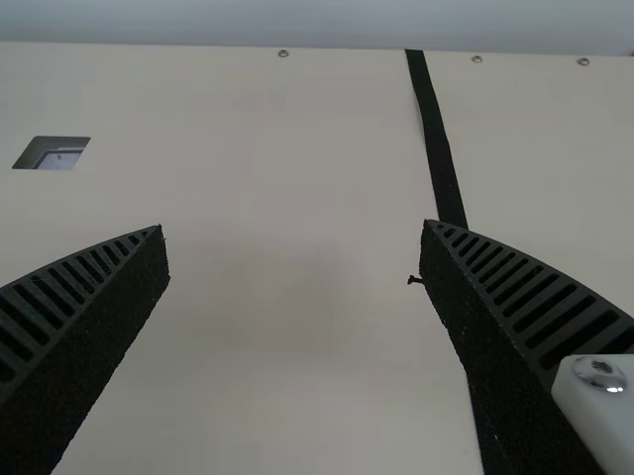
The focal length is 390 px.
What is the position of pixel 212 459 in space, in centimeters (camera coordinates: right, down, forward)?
(-6.4, 13.6, 23.6)

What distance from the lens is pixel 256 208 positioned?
0.36 meters

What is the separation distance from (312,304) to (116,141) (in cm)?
28.7

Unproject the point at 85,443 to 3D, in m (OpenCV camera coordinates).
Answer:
(-0.146, 0.130, 0.242)

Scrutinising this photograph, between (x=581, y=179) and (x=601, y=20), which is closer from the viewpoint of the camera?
(x=581, y=179)

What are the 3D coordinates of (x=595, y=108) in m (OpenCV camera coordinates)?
(0.323, -0.150, 0.447)

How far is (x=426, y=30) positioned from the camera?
1.786 ft

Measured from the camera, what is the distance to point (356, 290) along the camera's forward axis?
0.30 metres

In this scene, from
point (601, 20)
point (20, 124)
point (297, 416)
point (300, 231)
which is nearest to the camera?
point (297, 416)

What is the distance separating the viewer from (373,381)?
0.26 m

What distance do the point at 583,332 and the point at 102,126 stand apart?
48.1 centimetres

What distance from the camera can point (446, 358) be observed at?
0.27 meters

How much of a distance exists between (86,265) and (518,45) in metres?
0.64

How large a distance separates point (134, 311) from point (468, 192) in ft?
1.09

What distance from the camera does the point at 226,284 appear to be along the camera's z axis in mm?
309

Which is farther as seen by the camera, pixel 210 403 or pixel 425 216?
pixel 425 216

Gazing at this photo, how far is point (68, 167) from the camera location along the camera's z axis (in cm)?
39.1

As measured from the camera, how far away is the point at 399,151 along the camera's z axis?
1.316 ft

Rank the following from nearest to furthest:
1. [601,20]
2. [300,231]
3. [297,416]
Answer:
[297,416] < [300,231] < [601,20]

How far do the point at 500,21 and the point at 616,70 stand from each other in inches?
6.31

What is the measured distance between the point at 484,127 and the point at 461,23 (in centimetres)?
20.9

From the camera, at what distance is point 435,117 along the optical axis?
17.05 inches

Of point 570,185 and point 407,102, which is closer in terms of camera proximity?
point 570,185
